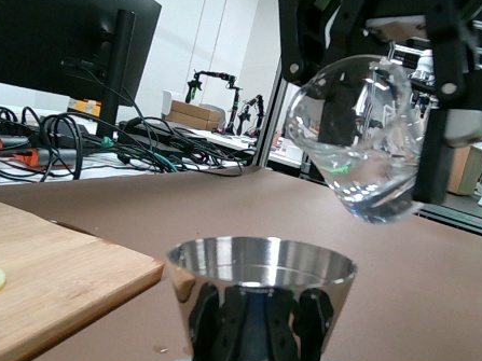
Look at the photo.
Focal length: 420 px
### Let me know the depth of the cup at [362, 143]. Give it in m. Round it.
About 0.19 m.

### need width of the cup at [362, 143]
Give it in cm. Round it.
About 7 cm.

